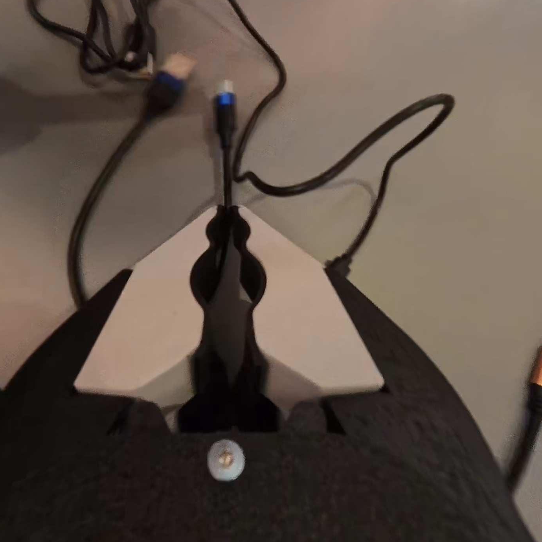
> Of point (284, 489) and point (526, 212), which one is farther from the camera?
Point (526, 212)
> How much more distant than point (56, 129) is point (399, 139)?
About 4.8 centimeters
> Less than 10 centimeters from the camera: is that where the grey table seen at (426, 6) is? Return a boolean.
False
